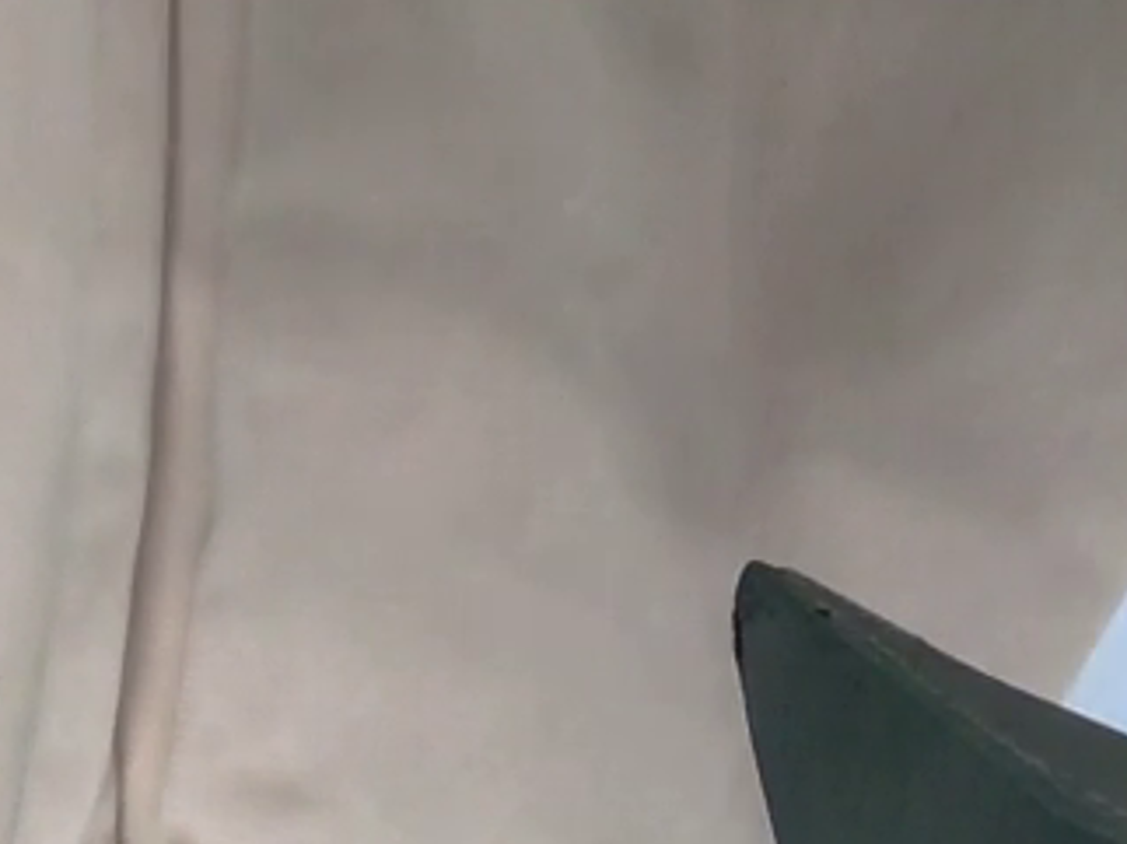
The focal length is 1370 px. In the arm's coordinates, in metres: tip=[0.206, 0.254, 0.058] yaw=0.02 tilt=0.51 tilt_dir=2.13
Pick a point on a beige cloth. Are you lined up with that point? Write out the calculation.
Beige cloth: at (400, 285)
Spot straight below the gripper: (460, 415)
Error right in the image ≈ -0.008 m
Error up in the image ≈ 0.019 m
Image right, in the arm's axes = (cos(yaw), sin(yaw)) = (cos(0.02), sin(0.02)) = (1.000, 0.020)
Image up, in the arm's axes = (-sin(yaw), cos(yaw)) = (-0.020, 1.000)
Move = error right · image right + error up · image up = -0.008 · (1.000, 0.020) + 0.019 · (-0.020, 1.000) = (-0.008, 0.019) m
Target = tip + move = (0.206, 0.254) + (-0.008, 0.019) = (0.198, 0.273) m
Distance to move = √((-0.008)² + 0.019²) = 0.021 m
Lined up (within 0.02 m)? 0.021 ≥ 0.02, so no
